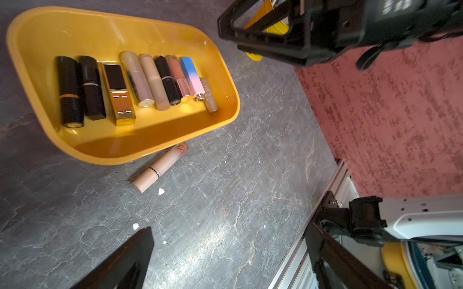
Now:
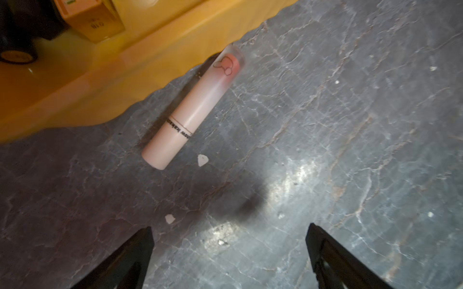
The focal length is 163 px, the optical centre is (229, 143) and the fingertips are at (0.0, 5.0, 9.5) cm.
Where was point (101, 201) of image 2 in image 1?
[92, 212]
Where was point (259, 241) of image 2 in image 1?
[186, 241]
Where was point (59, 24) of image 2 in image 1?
[105, 116]
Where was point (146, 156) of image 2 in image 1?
[136, 184]
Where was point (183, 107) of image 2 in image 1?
[159, 162]
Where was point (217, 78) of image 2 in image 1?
[177, 152]
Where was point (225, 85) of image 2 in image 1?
[179, 155]
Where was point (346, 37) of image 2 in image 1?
[228, 145]
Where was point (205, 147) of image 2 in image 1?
[163, 184]
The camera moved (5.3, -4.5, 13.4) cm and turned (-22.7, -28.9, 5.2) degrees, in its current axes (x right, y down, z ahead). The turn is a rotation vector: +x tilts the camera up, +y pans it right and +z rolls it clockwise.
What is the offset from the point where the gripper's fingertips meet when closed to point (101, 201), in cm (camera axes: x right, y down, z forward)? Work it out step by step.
Match in image 1: (92, 212)
Lens distortion: small
Corrected for the turn = (92, 212) rotated by (22.7, 28.9, -5.2) degrees = (204, 142)
Parallax in x = 204 - 101 = 103 px
Pixels from centre = 204 - 229 = -25 px
Depth = (focal length × move right - pixels from centre × move ahead) / parallax = (163 × 5.3 - (-25) × 13.4) / 103 = (863.9 - (-335)) / 103 = 1198.9 / 103 = 11.6 cm
Right of the camera ≈ -9.1 cm
Down from the camera ≈ 3.9 cm
From the fingertips = (right, down, depth) - fingertips = (-9.1, 3.9, 11.6) - (0.0, 5.0, 9.5) = (-9.1, -1.1, 2.1) cm
Between the fingers? no
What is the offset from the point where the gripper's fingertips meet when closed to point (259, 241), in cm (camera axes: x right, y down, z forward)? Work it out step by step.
Match in image 1: (186, 241)
Lens distortion: small
Corrected for the turn = (186, 241) rotated by (22.7, 28.9, -5.2) degrees = (276, 166)
Parallax in y = 166 - 241 = -75 px
Pixels from centre = 166 - 143 = 23 px
Depth = (focal length × move down - pixels from centre × move ahead) / parallax = (163 × (-4.5) - 23 × 13.4) / (-75) = (-733.5 - 308.2) / (-75) = -1041.7 / (-75) = 13.9 cm
Right of the camera ≈ 2.6 cm
Down from the camera ≈ 7.9 cm
From the fingertips = (right, down, depth) - fingertips = (2.6, 7.9, 13.9) - (0.0, 5.0, 9.5) = (2.6, 2.9, 4.4) cm
Between the fingers? no
